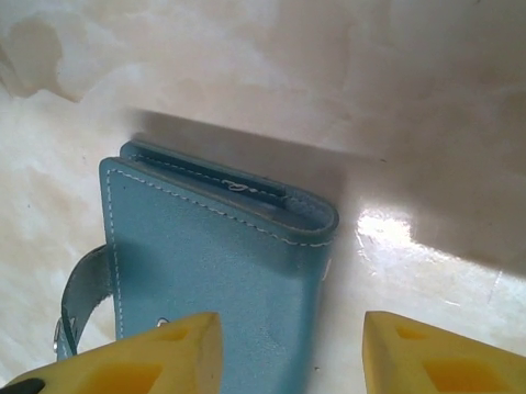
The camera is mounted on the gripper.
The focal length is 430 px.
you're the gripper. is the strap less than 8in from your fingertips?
Yes
